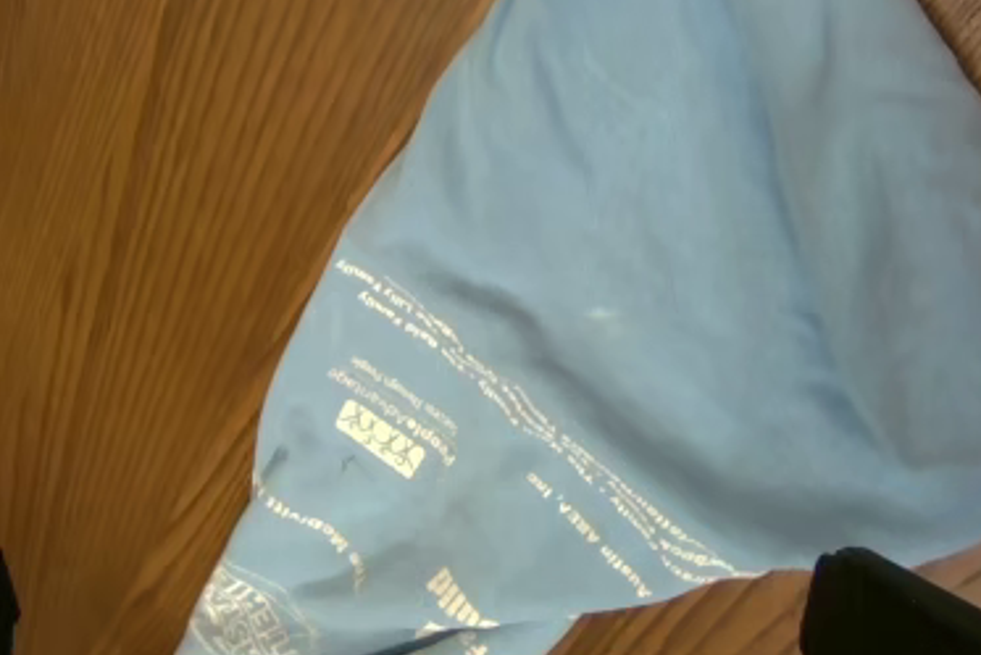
> Approach-axis distance from fingertips to the T-shirt at 677,282, please. [inches]
7.1
> Which side of the fingers is the T-shirt at 677,282 on, and how far over, in inches?
3.4 right
